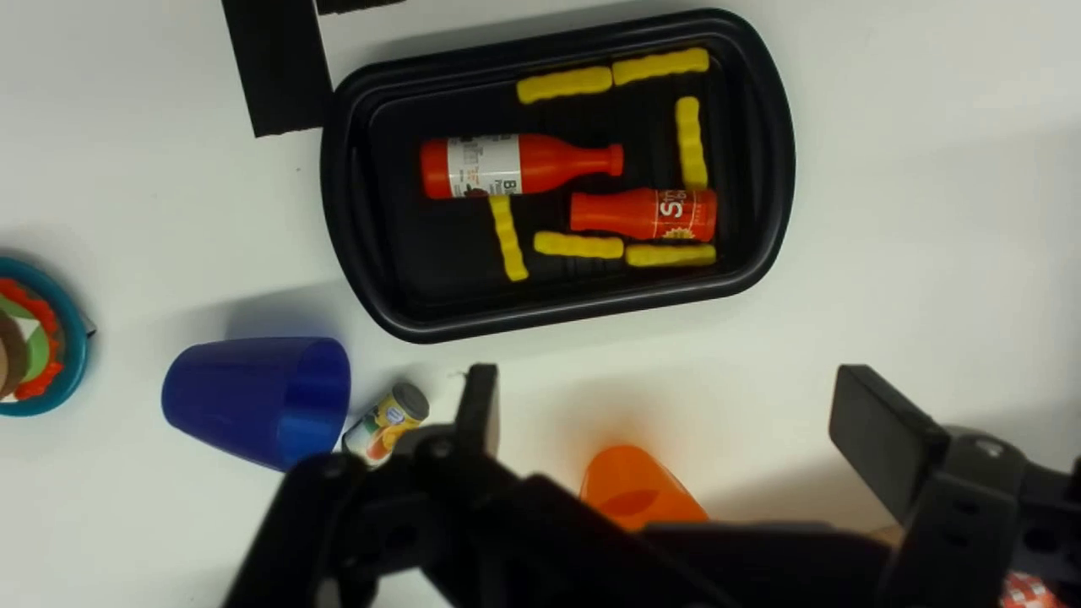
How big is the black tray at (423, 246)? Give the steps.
Real size ≈ 25.9 cm
Opposite edges: (325, 217), (794, 139)
Apparent size = √((794 − 325)² + (217 − 139)²) = 475 px
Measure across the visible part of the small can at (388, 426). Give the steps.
Real size ≈ 2.4 cm
Opposite edges: (371, 409), (399, 437)
Apparent size = √((399 − 371)² + (437 − 409)²) = 40 px
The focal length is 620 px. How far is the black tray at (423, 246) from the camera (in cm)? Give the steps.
Depth = focal length × real size ÷ apparent size = 620 × 25.9 ÷ 475 = 33.8 cm
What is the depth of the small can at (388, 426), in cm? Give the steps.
Depth = focal length × real size ÷ apparent size = 620 × 2.4 ÷ 40 = 37.2 cm
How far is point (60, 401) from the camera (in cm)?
38.1
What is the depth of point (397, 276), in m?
0.369
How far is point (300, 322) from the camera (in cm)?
38.0
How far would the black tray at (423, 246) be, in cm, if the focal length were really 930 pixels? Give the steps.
Depth = focal length × real size ÷ apparent size = 930 × 25.9 ÷ 475 = 50.7 cm
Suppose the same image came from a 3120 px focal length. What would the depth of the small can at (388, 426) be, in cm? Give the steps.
Depth = focal length × real size ÷ apparent size = 3120 × 2.4 ÷ 40 = 187.2 cm
